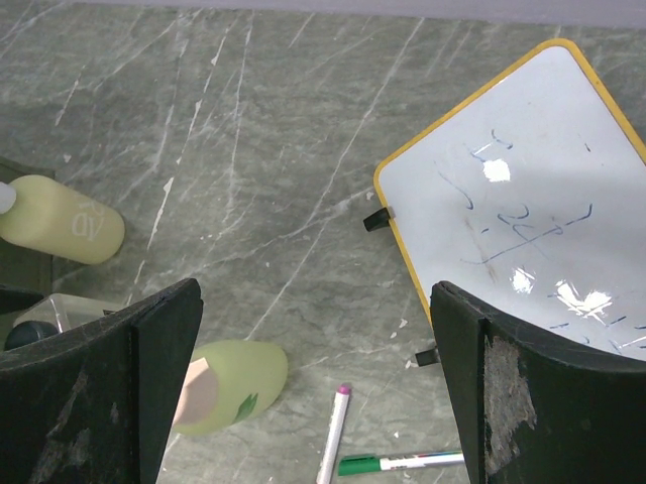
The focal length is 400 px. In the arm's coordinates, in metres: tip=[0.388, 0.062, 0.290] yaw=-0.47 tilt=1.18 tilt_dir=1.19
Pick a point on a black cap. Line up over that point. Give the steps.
Black cap: at (30, 332)
Going straight down, the gripper lands at: (383, 331)
Error right in the picture ≈ -0.242 m
Error up in the picture ≈ -0.012 m
Picture right, in the arm's axes = (cos(yaw), sin(yaw)) = (cos(-0.47), sin(-0.47)) = (0.892, -0.453)
Picture up, in the arm's axes = (-sin(yaw), cos(yaw)) = (0.453, 0.892)
Move = error right · picture right + error up · picture up = -0.242 · (0.892, -0.453) + (-0.012) · (0.453, 0.892) = (-0.221, 0.099) m
New position = tip + move = (0.388, 0.062) + (-0.221, 0.099) = (0.167, 0.161) m
Distance to move = √((-0.221)² + 0.099²) = 0.242 m
Lined up already (within 0.02 m)? 0.242 ≥ 0.02, so no
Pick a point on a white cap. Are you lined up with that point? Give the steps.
White cap: at (7, 192)
Going straight down, the gripper lands at: (383, 331)
Error right in the picture ≈ -0.343 m
Error up in the picture ≈ 0.122 m
Picture right, in the arm's axes = (cos(yaw), sin(yaw)) = (cos(-0.47), sin(-0.47)) = (0.892, -0.453)
Picture up, in the arm's axes = (-sin(yaw), cos(yaw)) = (0.453, 0.892)
Move = error right · picture right + error up · picture up = -0.343 · (0.892, -0.453) + 0.122 · (0.453, 0.892) = (-0.251, 0.264) m
New position = tip + move = (0.388, 0.062) + (-0.251, 0.264) = (0.137, 0.326) m
Distance to move = √((-0.251)² + 0.264²) = 0.364 m
Lined up (within 0.02 m)? 0.364 ≥ 0.02, so no
